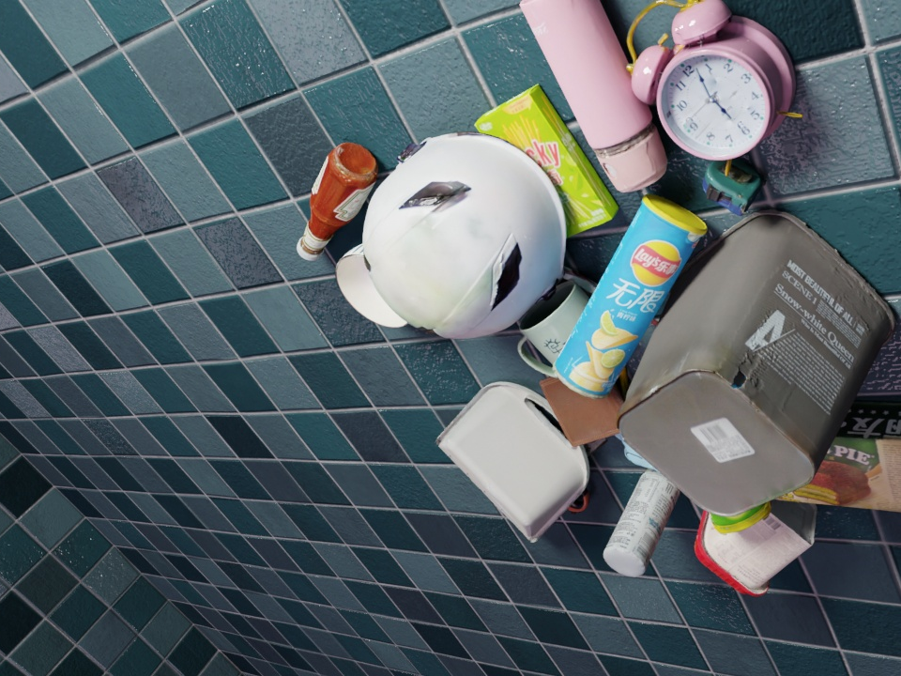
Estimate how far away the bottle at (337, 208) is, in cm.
107.3
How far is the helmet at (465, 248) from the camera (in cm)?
94.3
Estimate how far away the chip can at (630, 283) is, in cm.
88.7
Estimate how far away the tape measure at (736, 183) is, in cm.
80.4
